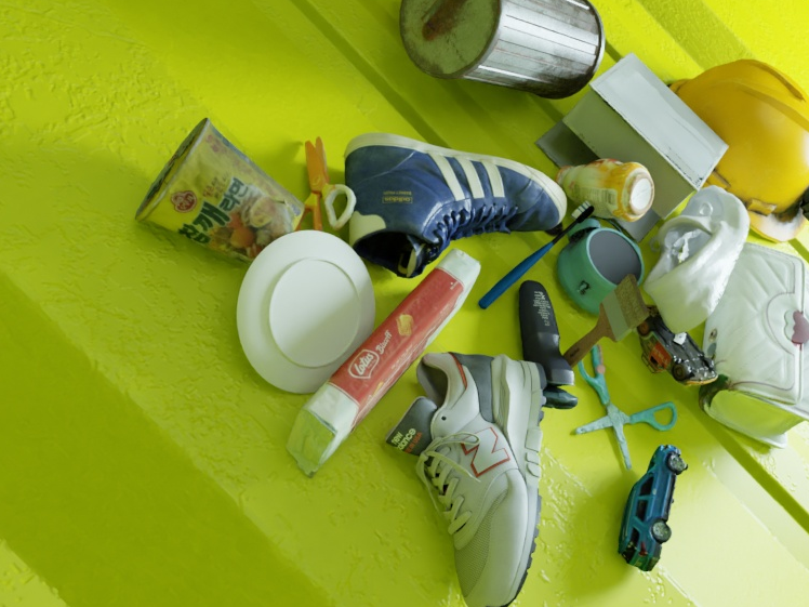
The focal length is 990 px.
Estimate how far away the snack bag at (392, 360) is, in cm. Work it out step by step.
Edges: (473, 257), (292, 457)
Actual span across the line of sight ≈ 22.8 cm
Span in pixels = sqrt((473 - 292)^2 + (457 - 257)^2) = 270 px
Depth = focal length * actual span / span in pixels = 990 * 22.8 / 270 = 83.6 cm
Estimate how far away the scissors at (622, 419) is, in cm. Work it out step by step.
Edges: (579, 364), (665, 431)
Actual span across the line of sight ≈ 11.0 cm
Span in pixels = sqrt((665 - 579)^2 + (431 - 364)^2) = 109 px
Depth = focal length * actual span / span in pixels = 990 * 11.0 / 109 = 99.9 cm
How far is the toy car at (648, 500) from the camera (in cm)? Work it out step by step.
Edges: (667, 444), (638, 568)
Actual span across the line of sight ≈ 11.9 cm
Span in pixels = sqrt((667 - 638)^2 + (568 - 444)^2) = 127 px
Depth = focal length * actual span / span in pixels = 990 * 11.9 / 127 = 92.8 cm
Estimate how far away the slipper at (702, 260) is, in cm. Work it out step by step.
Edges: (725, 190), (665, 325)
Actual span across the line of sight ≈ 16.1 cm
Span in pixels = sqrt((725 - 665)^2 + (325 - 190)^2) = 148 px
Depth = focal length * actual span / span in pixels = 990 * 16.1 / 148 = 107.7 cm
